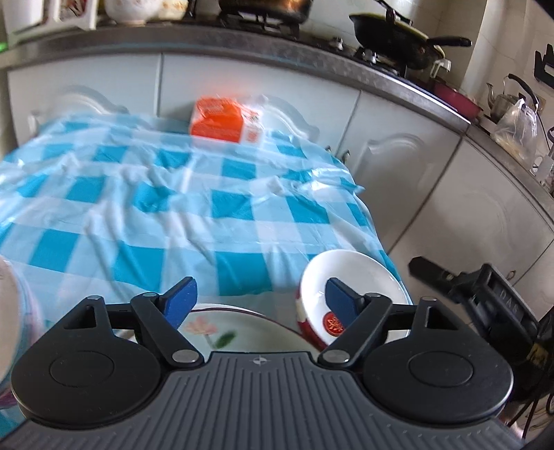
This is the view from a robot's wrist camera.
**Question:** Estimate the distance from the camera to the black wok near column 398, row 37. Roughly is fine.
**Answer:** Estimated at 49 cm.

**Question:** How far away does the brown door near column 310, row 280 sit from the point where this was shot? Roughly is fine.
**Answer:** I'd need a view that shows the brown door, and this one doesn't.

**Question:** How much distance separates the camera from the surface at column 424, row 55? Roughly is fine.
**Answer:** About 50 cm from the camera.

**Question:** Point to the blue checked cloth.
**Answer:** column 155, row 214

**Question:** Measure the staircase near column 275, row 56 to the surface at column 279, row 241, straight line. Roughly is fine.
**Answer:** I don't see a staircase.

